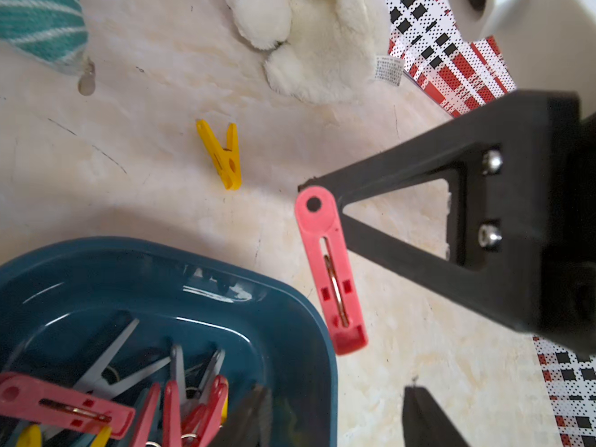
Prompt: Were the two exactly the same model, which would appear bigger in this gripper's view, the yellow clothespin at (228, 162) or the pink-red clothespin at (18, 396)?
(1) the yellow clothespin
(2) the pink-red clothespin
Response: 2

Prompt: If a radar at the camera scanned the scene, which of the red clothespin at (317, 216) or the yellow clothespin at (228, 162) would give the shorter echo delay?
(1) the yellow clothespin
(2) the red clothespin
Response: 2

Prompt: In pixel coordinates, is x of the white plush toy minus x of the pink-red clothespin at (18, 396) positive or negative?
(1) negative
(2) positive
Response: 2

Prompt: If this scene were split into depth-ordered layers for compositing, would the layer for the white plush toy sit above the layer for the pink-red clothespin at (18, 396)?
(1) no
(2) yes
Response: 1

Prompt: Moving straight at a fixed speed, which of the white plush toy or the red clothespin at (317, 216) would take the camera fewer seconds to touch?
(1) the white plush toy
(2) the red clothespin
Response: 2

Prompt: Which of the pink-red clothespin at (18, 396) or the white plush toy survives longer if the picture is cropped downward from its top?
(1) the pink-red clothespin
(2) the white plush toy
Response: 1

